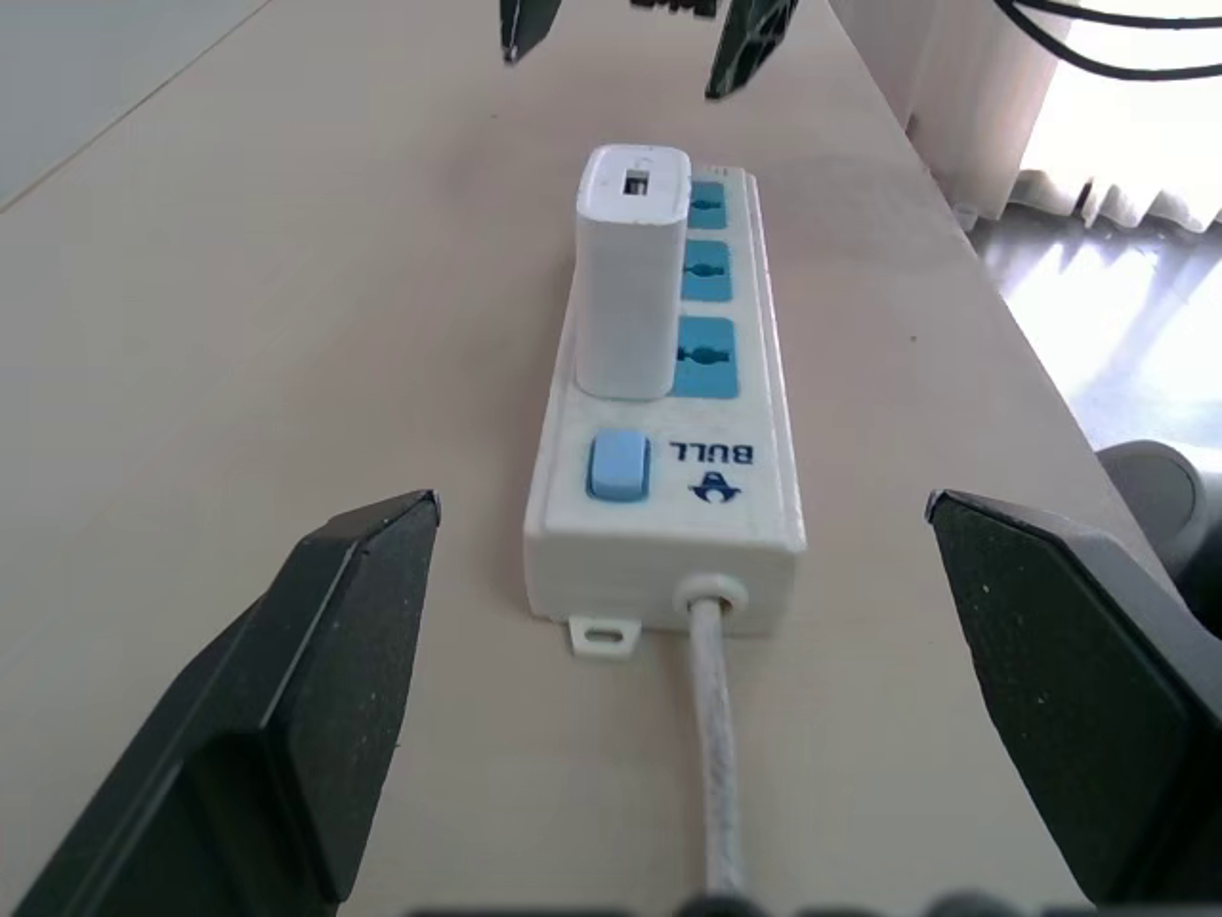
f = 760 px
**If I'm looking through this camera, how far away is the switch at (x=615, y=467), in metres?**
0.159 m.

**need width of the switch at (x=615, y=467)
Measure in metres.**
0.012 m.

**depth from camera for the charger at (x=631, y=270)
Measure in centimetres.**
15.5 cm.

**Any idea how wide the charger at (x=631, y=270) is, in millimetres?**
22 mm.

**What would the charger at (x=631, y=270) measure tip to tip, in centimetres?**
5.6 cm.

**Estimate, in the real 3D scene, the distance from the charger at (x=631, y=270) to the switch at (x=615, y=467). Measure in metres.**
0.041 m.

